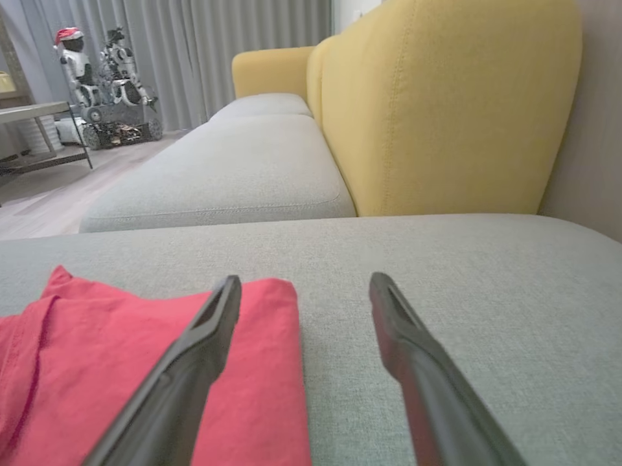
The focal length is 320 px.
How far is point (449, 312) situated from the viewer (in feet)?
0.840

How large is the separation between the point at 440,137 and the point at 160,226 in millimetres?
512

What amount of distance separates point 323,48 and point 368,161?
1.192 metres

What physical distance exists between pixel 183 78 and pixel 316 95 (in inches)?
94.15

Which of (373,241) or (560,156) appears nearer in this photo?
(373,241)

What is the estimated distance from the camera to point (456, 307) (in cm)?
26.2

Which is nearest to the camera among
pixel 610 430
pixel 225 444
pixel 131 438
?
pixel 131 438

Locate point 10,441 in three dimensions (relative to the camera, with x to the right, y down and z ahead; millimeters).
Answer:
(-152, 105, 142)

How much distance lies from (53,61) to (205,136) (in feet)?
11.166

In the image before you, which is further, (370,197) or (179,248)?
(370,197)

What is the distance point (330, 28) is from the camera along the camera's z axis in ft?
10.985

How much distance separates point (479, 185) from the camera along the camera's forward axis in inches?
21.41

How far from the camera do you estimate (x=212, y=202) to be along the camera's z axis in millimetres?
610

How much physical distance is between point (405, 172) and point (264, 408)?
460mm

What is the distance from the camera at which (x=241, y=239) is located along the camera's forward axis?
0.388 m

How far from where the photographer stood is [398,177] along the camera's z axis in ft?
1.786

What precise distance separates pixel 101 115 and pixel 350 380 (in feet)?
11.636

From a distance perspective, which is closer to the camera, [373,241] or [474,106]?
[373,241]

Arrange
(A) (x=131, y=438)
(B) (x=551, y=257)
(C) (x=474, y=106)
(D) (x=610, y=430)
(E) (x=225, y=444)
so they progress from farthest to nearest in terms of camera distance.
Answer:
(C) (x=474, y=106), (B) (x=551, y=257), (D) (x=610, y=430), (E) (x=225, y=444), (A) (x=131, y=438)

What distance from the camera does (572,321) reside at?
247 millimetres

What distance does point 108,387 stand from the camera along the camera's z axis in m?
0.156

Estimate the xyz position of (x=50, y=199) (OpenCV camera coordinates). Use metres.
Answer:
(-1.480, -0.196, 1.759)

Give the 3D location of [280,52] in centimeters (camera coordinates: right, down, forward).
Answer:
(-25.1, -145.5, 267.2)
